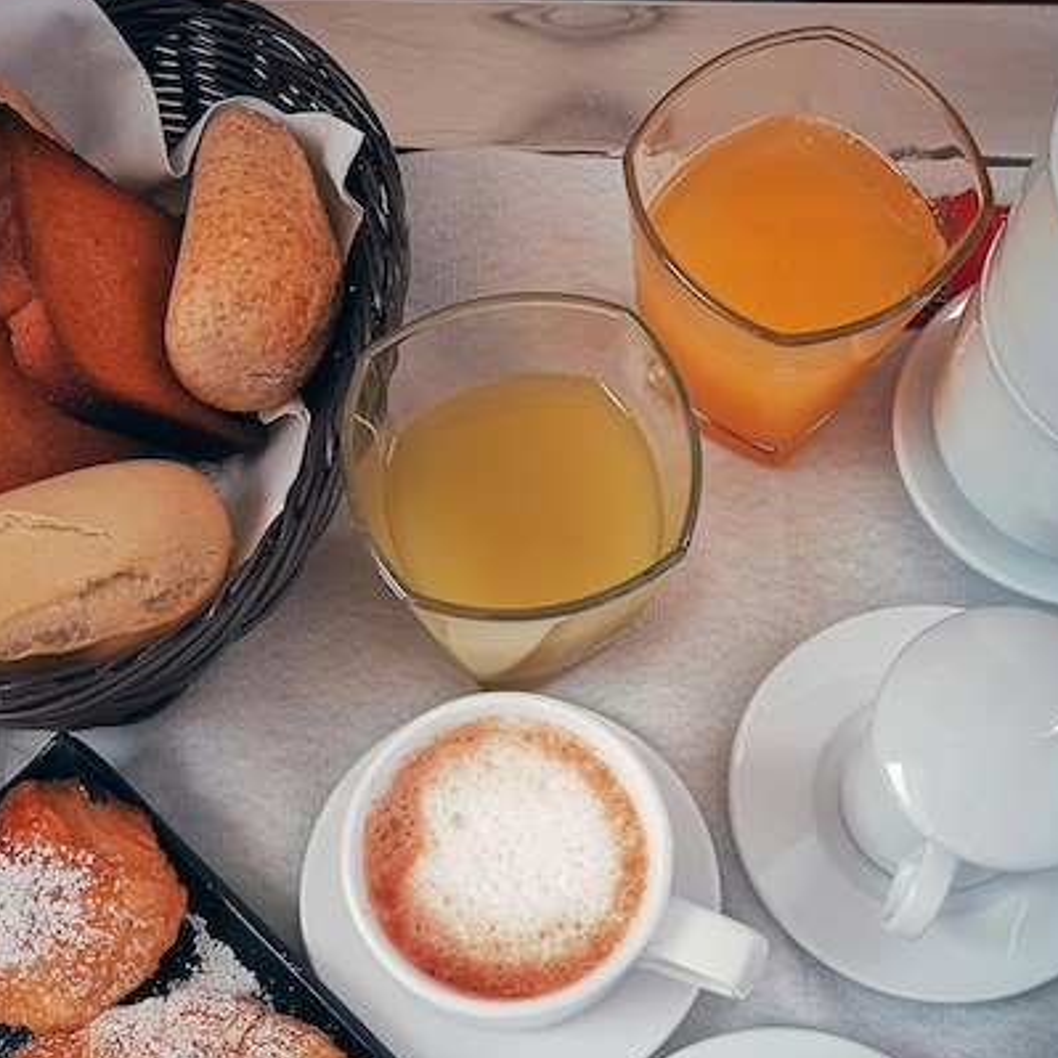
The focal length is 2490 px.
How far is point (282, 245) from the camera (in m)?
0.685
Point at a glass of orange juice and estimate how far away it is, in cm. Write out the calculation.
Position in the image: (794, 224)
Edges: (714, 436), (863, 43)
Apparent size = √((863 − 714)² + (436 − 43)²) = 420 px
Actual size ≈ 12.3 cm
Distance from the camera = focal length × actual size / apparent size = 2490 × 12.3 / 420 = 72.9 cm
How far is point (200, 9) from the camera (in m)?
0.737
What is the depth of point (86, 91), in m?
0.736
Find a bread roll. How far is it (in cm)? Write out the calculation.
Position in the image: (250, 266)
Edges: (245, 409), (258, 112)
Apparent size = √((258 − 245)² + (409 − 112)²) = 297 px
Actual size ≈ 8.2 cm
Distance from the camera = focal length × actual size / apparent size = 2490 × 8.2 / 297 = 68.7 cm
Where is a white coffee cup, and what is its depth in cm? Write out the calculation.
Position in the image: (526, 865)
Edges: (356, 780), (754, 982)
Apparent size = √((754 − 356)² + (982 − 780)²) = 446 px
Actual size ≈ 12.6 cm
Distance from the camera = focal length × actual size / apparent size = 2490 × 12.6 / 446 = 70.3 cm
